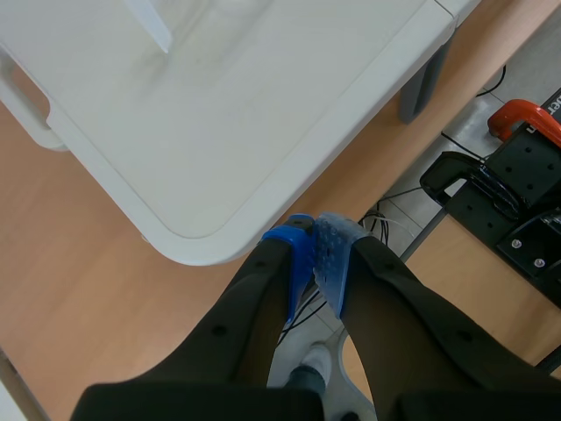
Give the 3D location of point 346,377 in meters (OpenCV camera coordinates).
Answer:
(0.082, 0.207, 0.442)

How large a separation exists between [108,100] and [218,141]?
0.366 ft

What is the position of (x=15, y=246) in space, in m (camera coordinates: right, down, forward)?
(-0.476, 0.053, 0.605)

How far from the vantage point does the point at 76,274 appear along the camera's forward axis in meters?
0.57

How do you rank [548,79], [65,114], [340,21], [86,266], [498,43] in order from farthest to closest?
[548,79] → [86,266] → [498,43] → [65,114] → [340,21]

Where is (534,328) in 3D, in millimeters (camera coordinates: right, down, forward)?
(286, 127, 388)

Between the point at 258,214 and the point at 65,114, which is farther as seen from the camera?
the point at 65,114

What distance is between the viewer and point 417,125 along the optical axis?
445 mm

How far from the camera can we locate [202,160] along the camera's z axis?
270 millimetres

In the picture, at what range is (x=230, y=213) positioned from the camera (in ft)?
0.86

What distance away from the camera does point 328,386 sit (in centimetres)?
117.7

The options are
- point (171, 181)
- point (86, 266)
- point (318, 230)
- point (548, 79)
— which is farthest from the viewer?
point (548, 79)

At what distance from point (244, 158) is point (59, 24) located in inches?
8.83

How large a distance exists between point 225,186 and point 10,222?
56.3cm

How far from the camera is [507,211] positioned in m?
0.39

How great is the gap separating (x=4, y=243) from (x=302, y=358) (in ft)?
3.04

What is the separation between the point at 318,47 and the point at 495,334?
37.0cm

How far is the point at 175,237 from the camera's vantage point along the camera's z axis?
10.62 inches

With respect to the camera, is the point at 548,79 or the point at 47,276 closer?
the point at 47,276

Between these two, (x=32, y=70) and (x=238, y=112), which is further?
(x=32, y=70)

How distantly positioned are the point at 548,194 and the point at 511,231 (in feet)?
0.19

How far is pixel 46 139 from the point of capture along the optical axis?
0.32 m

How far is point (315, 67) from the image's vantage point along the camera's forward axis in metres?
0.25
